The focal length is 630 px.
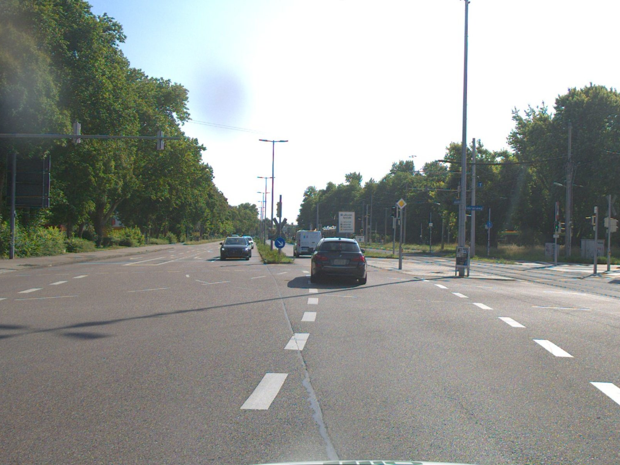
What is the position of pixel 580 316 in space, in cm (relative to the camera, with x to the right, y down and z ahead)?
(606, 178, 1377)

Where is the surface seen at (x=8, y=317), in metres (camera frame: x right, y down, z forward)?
(-5.77, 1.55, 12.28)

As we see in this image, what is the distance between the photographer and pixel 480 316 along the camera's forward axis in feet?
42.2

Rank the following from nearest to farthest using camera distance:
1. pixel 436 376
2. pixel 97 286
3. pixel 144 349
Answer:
1. pixel 436 376
2. pixel 144 349
3. pixel 97 286

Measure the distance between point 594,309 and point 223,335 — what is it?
396 inches

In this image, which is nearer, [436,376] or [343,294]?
[436,376]

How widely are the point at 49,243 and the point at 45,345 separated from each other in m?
34.8

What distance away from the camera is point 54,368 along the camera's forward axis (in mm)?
7462

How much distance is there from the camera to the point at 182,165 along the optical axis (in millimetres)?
69849

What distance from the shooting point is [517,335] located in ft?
33.8

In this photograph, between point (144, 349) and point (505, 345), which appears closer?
point (144, 349)

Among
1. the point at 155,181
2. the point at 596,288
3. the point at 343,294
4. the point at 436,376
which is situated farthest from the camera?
the point at 155,181

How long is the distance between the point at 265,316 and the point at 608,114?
66196 mm

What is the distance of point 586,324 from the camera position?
39.9ft

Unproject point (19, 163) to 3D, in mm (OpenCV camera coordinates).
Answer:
(-15709, -3583, 34701)

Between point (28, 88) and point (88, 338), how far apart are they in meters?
24.0

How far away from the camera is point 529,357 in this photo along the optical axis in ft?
27.4

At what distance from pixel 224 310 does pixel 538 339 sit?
638cm

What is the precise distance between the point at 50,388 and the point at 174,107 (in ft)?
209

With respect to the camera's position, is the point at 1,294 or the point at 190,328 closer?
the point at 190,328

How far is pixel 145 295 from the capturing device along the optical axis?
16550 millimetres

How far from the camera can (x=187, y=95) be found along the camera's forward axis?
2633 inches

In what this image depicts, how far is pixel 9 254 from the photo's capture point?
114 feet
